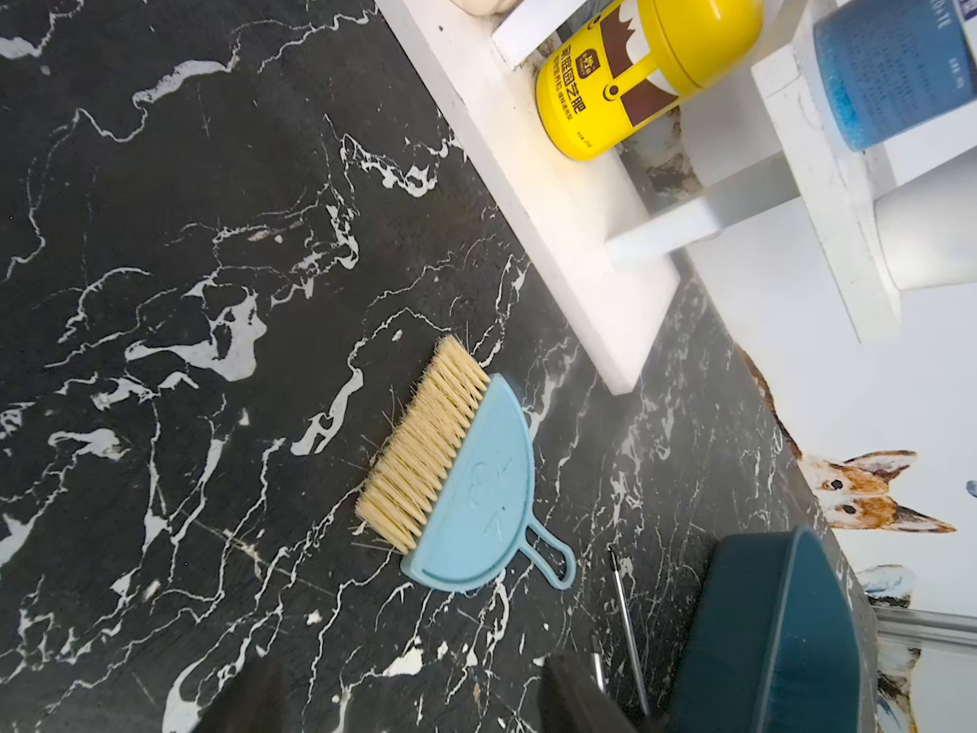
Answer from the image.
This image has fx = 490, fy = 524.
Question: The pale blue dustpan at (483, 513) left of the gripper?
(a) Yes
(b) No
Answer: (b)

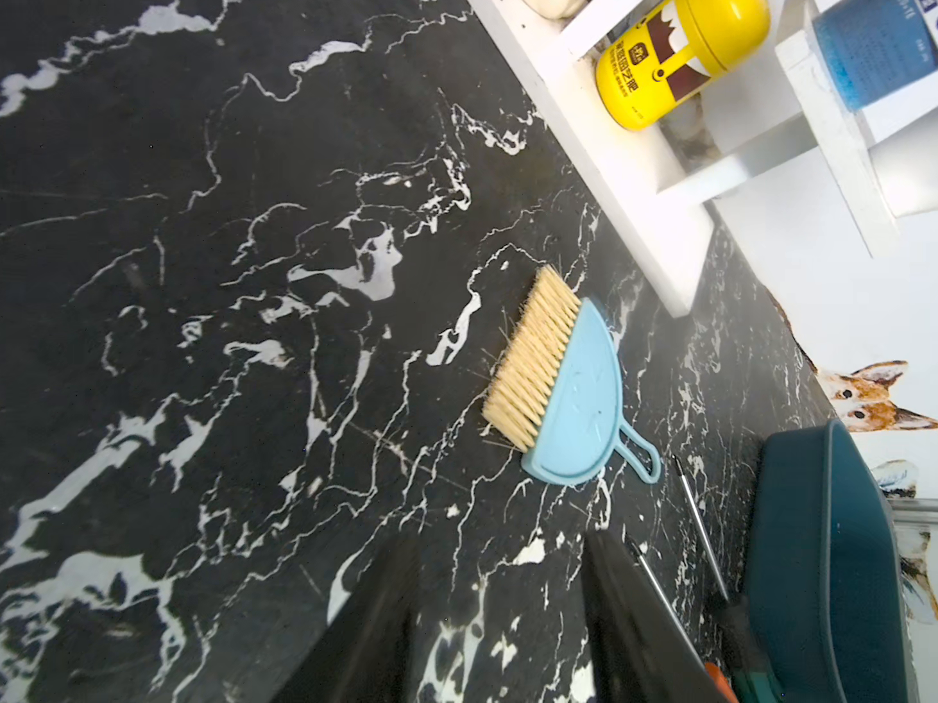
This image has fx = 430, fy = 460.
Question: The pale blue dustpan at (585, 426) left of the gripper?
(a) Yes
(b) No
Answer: (b)

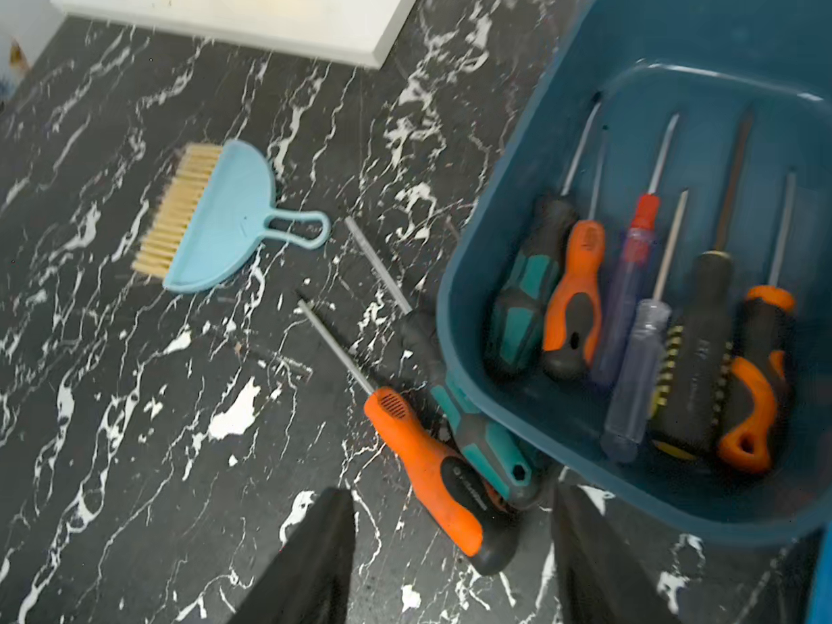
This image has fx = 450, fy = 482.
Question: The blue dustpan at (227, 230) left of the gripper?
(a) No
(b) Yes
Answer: (b)

